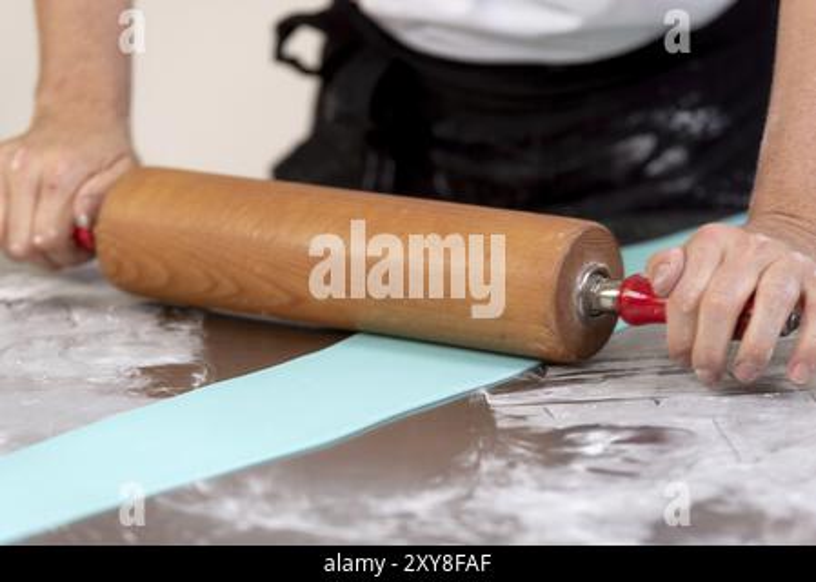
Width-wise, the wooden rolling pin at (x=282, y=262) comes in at 0.07 m.
